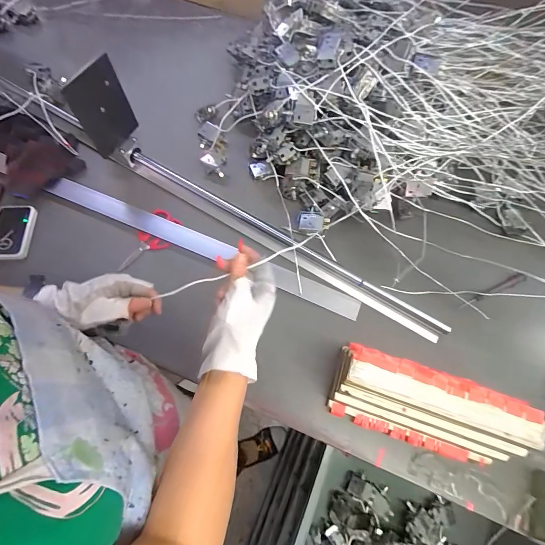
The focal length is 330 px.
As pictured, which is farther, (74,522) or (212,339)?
(212,339)

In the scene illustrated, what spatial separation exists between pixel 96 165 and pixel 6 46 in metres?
0.417

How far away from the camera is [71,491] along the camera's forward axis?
0.706ft

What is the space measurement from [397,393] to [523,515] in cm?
28.4

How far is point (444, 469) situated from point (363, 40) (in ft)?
2.316

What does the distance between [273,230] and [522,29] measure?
0.605m

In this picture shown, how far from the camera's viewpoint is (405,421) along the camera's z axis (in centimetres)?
47.8

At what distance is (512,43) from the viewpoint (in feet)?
2.063

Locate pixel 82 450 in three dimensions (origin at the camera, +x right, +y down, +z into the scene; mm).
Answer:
(-135, 127, 237)

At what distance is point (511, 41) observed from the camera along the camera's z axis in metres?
0.626

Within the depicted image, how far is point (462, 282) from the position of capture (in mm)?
616

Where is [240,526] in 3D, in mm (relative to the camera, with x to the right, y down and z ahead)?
(-103, 826, 1084)

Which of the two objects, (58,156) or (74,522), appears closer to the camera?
(74,522)

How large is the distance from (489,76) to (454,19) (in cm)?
12.6

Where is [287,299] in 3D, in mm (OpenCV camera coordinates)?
(25, 47, 581)

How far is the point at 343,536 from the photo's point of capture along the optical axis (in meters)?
0.628

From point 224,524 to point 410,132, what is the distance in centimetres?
60.8

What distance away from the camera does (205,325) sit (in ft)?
1.881

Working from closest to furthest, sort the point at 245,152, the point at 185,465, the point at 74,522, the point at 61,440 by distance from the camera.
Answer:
1. the point at 74,522
2. the point at 61,440
3. the point at 185,465
4. the point at 245,152

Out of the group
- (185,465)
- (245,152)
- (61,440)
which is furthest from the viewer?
(245,152)

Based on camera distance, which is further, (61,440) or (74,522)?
(61,440)

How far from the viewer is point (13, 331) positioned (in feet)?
0.825

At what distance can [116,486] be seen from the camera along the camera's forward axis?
9.79 inches
